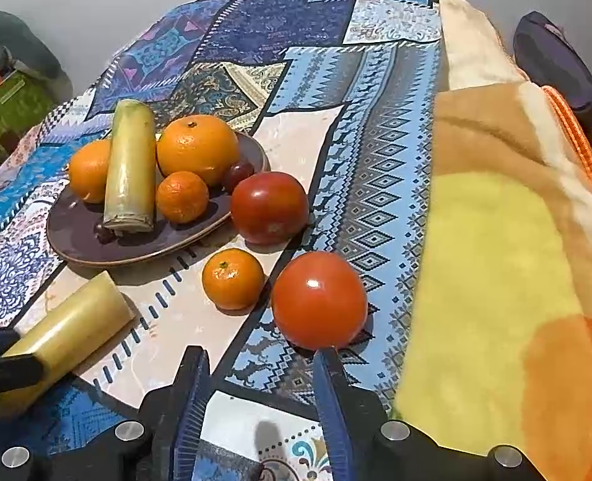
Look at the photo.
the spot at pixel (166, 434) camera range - 7.1 centimetres
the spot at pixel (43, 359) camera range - 17.5 centimetres
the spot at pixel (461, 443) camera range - 13.8 centimetres
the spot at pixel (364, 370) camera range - 17.7 centimetres
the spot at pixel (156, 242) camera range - 26.2 centimetres
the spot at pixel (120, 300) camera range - 20.8 centimetres
